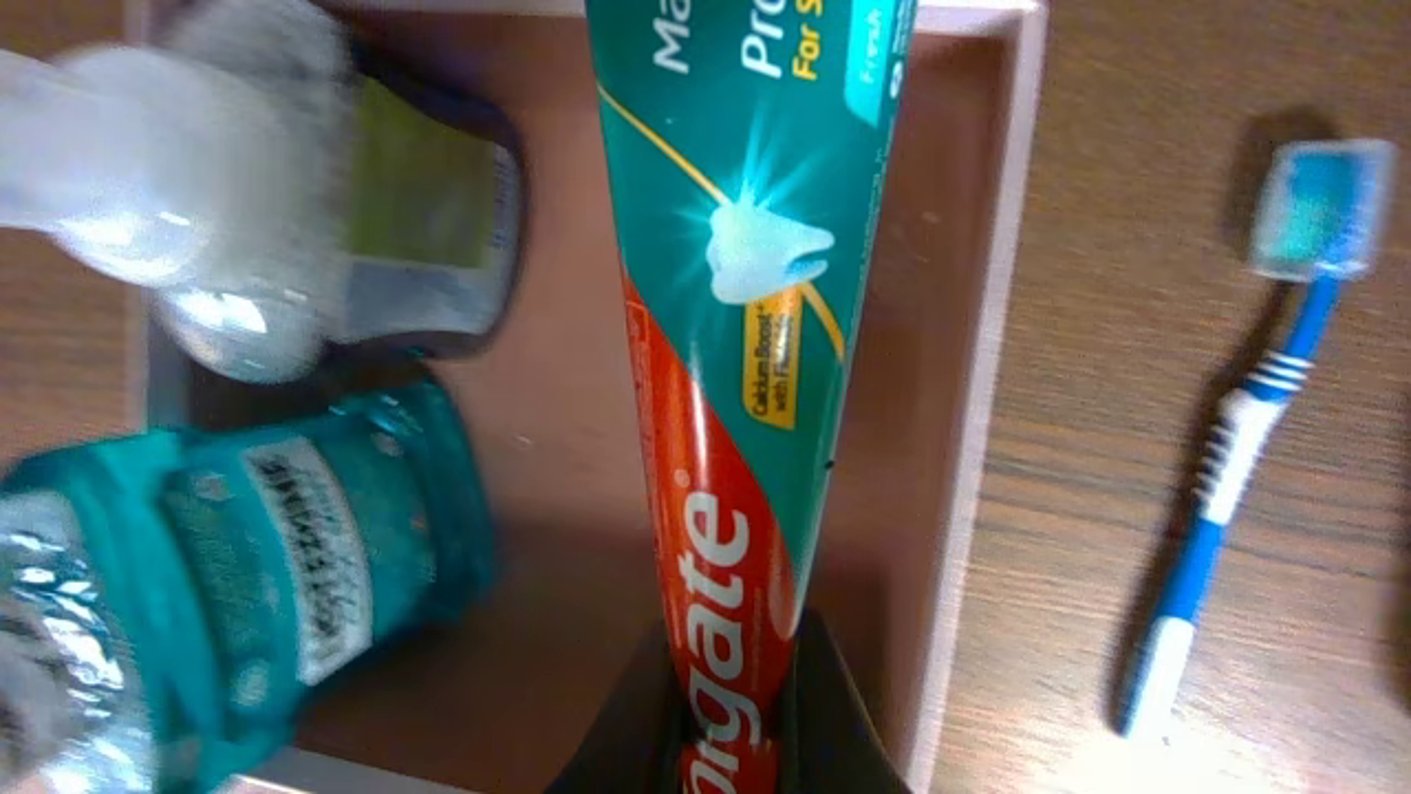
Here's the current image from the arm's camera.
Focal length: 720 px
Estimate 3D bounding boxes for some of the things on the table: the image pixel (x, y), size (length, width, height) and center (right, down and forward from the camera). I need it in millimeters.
- blue and white toothbrush: [1321, 208], [176, 25, 16], [152, 18, 207] mm

